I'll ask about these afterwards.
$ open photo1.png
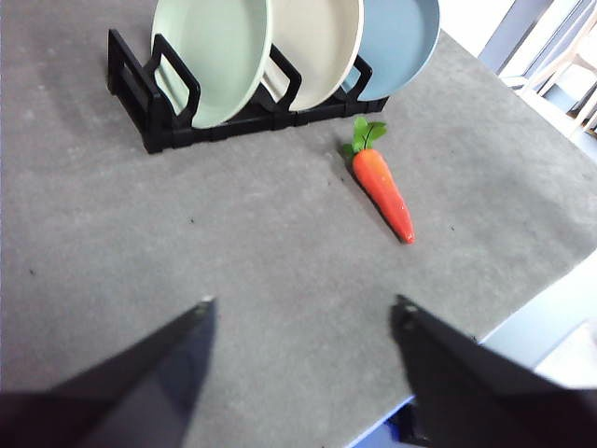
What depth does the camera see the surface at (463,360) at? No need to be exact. Approximately 9 cm.
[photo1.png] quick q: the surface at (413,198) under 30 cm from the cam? No.
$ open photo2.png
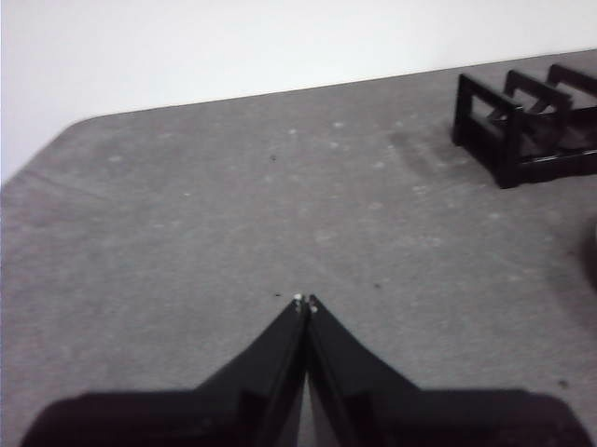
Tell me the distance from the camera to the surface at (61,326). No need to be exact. Approximately 31 cm.
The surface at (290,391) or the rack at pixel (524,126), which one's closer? The surface at (290,391).
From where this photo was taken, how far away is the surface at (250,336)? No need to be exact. Approximately 28 cm.
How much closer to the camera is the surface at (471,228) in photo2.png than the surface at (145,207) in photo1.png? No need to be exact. 8 cm.
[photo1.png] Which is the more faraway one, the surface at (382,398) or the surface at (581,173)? The surface at (581,173).
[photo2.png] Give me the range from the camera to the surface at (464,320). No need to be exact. Approximately 28 cm.
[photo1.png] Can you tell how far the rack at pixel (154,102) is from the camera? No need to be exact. Approximately 43 cm.
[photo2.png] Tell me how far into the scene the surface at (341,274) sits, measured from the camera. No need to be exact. Approximately 33 cm.
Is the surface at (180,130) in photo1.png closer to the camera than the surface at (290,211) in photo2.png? No.
